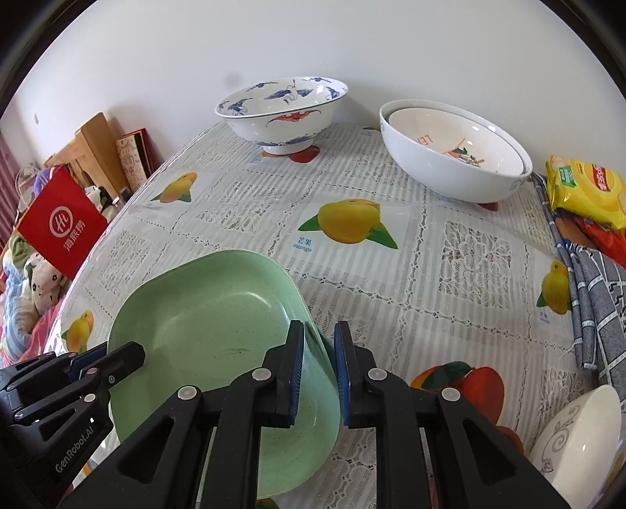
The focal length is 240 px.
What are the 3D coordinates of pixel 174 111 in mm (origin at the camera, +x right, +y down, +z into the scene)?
(-354, -383, 424)

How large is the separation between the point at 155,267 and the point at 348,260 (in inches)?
7.75

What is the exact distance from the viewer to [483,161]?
251 mm

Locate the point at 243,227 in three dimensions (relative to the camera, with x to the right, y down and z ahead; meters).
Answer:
(-0.074, -0.039, 0.230)

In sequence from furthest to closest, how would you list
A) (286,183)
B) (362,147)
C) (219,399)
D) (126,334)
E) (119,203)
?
(119,203)
(362,147)
(286,183)
(126,334)
(219,399)

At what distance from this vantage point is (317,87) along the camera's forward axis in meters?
0.300

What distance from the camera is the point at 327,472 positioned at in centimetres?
11.4

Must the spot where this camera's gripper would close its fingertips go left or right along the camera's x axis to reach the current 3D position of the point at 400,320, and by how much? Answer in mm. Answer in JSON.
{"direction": "right", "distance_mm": 60}

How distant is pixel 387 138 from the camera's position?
22.0cm

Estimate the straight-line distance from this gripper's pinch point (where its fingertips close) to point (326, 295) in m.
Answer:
0.058

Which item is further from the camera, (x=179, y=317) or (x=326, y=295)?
(x=326, y=295)

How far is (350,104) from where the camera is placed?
0.334 metres

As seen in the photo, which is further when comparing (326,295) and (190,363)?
(326,295)

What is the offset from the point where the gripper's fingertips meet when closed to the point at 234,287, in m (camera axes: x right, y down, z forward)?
(-0.057, -0.023, 0.025)

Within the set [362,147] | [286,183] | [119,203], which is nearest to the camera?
[286,183]

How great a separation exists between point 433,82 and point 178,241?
412mm

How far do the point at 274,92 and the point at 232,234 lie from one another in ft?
0.877

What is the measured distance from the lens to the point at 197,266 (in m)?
0.145

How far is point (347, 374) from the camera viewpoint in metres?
0.076

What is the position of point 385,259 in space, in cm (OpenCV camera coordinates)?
(5.7, -0.6, 19.9)

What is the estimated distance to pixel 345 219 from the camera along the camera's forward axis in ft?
0.715

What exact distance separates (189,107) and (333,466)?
25.78 inches

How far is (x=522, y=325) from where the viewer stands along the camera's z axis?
0.151 metres

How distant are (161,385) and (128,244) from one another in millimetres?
205

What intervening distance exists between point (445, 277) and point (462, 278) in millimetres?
18

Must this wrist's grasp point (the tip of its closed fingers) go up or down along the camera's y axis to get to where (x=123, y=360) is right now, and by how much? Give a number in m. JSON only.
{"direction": "down", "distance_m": 0.021}
